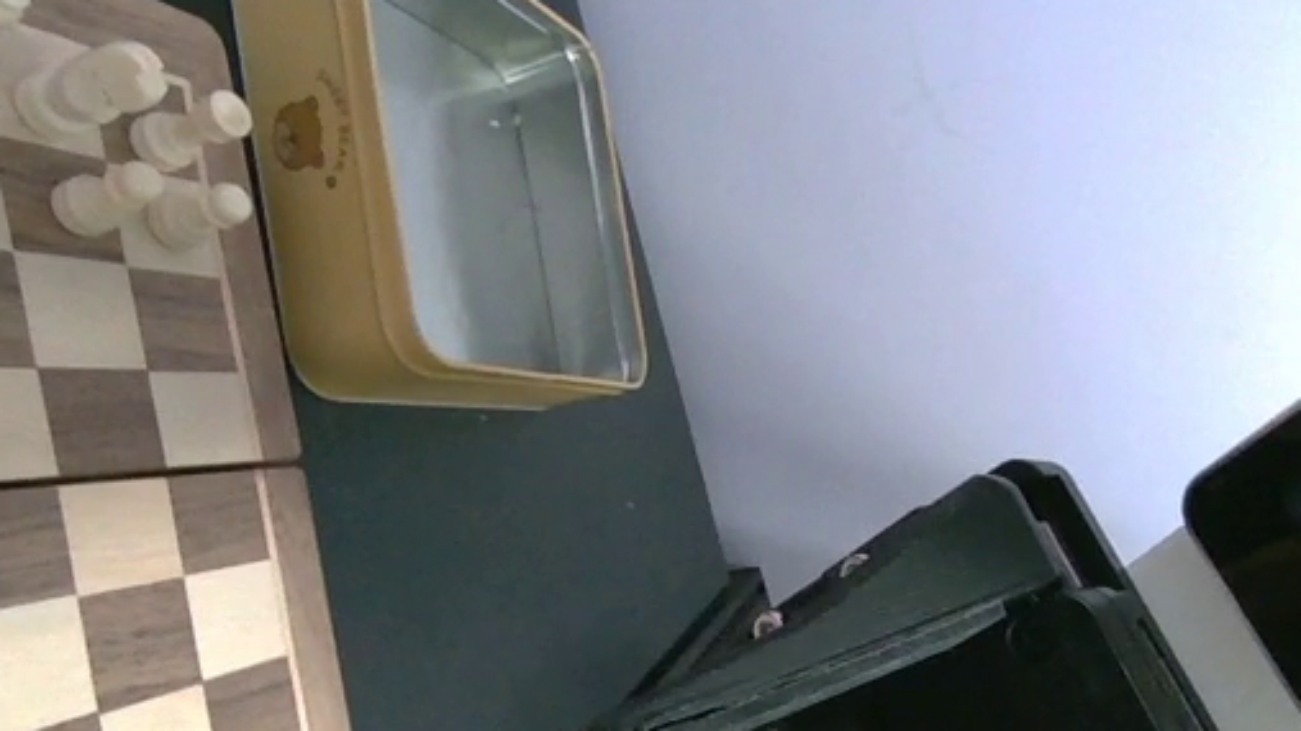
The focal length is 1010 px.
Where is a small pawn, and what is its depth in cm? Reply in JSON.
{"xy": [91, 206], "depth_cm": 25.9}
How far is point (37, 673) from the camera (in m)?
0.237
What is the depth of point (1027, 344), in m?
0.670
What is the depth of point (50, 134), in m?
0.261
